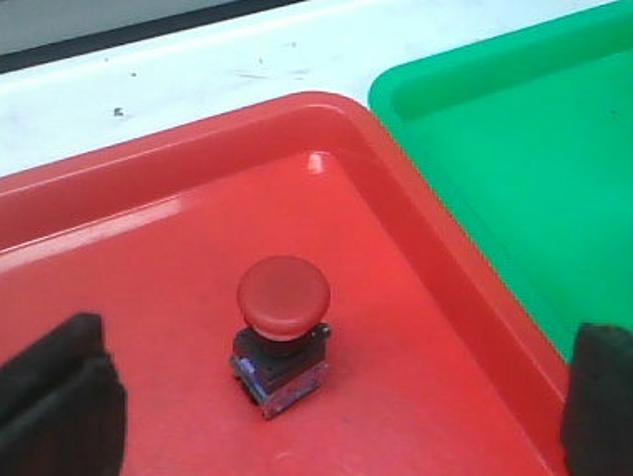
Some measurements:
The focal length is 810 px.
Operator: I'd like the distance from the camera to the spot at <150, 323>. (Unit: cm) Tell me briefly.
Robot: Roughly 41 centimeters.
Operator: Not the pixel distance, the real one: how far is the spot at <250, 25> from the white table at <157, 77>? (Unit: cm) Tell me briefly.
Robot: Somewhere around 8 centimeters.
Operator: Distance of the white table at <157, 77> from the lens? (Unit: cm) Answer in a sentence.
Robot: That's 53 centimeters.
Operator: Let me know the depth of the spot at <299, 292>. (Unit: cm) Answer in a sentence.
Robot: Its depth is about 34 centimeters.
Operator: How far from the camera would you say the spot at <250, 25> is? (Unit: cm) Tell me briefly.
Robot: 57 centimeters or so.
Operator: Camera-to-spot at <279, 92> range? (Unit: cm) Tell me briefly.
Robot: Roughly 53 centimeters from the viewpoint.
